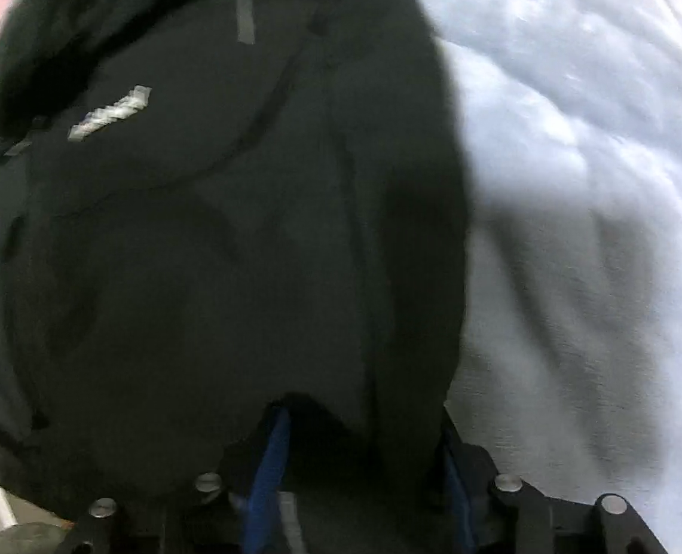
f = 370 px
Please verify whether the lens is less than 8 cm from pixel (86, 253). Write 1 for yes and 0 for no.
0
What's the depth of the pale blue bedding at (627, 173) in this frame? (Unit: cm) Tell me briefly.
12.0 cm.
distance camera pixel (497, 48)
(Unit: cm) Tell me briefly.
It's 13.8 cm away.
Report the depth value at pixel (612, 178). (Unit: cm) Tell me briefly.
Estimated at 12.2 cm.
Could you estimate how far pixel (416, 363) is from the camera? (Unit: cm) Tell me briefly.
12.1 cm or so.
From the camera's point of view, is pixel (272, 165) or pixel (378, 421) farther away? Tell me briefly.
It would be pixel (272, 165).
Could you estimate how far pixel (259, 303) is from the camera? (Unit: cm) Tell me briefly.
13.7 cm.
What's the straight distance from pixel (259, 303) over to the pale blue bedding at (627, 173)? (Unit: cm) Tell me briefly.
Just about 16.5 cm.
